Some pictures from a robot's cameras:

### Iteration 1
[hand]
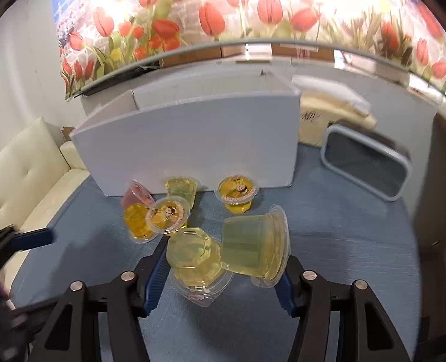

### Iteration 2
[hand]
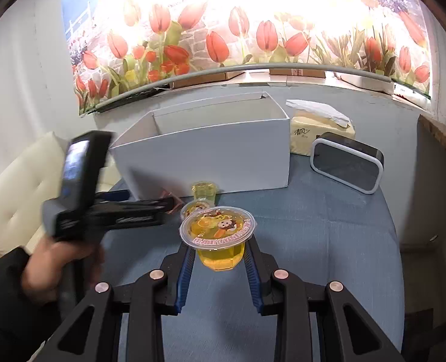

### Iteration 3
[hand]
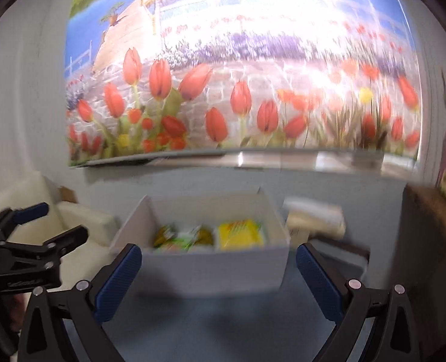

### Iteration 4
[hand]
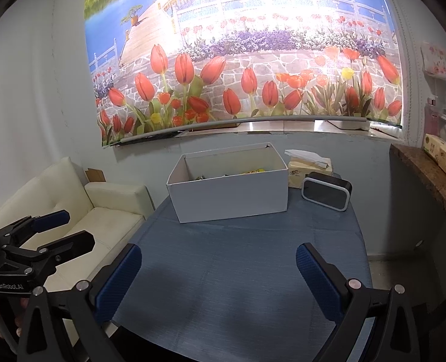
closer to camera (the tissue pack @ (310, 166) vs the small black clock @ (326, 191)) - the small black clock
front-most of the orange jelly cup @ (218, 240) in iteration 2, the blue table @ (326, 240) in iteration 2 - the orange jelly cup
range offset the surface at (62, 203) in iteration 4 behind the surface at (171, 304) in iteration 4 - 64 centimeters
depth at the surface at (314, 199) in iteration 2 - 27 centimeters
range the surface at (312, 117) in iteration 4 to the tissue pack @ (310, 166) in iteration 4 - 24 centimeters
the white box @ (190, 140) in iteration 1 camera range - 19 centimeters
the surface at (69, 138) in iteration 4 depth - 106 centimeters
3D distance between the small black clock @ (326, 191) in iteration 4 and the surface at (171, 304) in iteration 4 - 43 centimeters
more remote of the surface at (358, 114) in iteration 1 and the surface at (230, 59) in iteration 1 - the surface at (230, 59) in iteration 1
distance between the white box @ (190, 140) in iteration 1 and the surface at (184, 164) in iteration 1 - 3 centimeters
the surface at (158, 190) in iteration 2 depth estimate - 31 centimeters
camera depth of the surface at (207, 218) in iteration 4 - 47 centimeters
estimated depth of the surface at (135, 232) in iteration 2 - 27 centimeters
